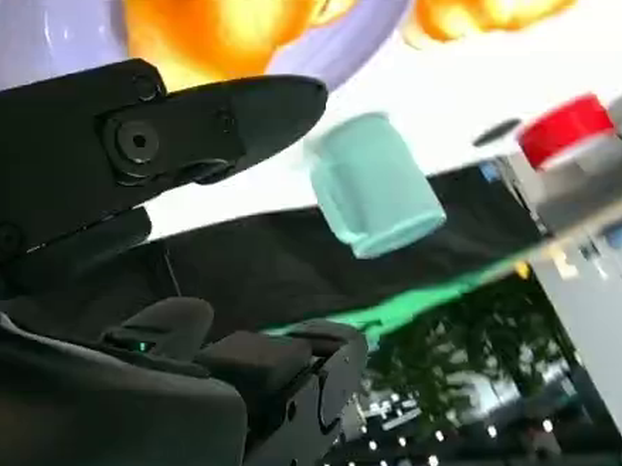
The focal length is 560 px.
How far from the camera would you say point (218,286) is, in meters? 0.85 m
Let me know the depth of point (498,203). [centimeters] 109 cm
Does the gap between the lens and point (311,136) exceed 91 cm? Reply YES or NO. NO
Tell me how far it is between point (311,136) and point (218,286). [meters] 0.46 m
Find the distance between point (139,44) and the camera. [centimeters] 22 cm
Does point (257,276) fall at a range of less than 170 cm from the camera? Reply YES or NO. YES
